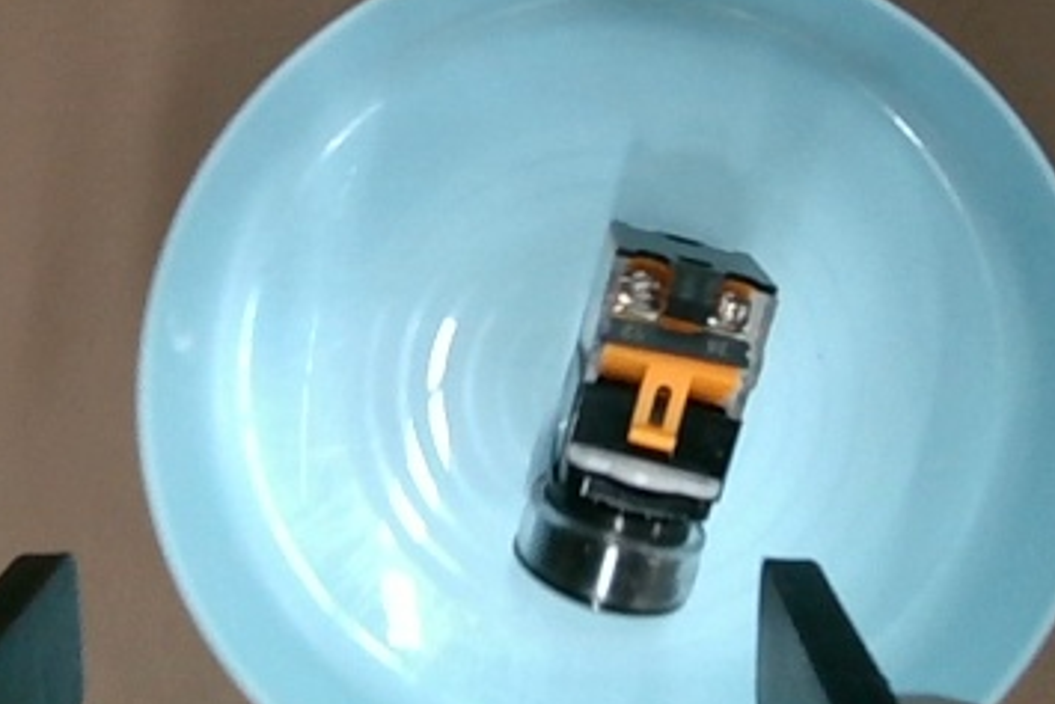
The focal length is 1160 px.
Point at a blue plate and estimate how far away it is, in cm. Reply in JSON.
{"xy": [307, 354], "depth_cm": 23.5}
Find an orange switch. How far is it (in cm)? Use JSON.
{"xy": [652, 420], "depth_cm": 20.4}
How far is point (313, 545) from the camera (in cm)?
23.8
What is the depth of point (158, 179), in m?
0.24
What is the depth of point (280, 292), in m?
0.23
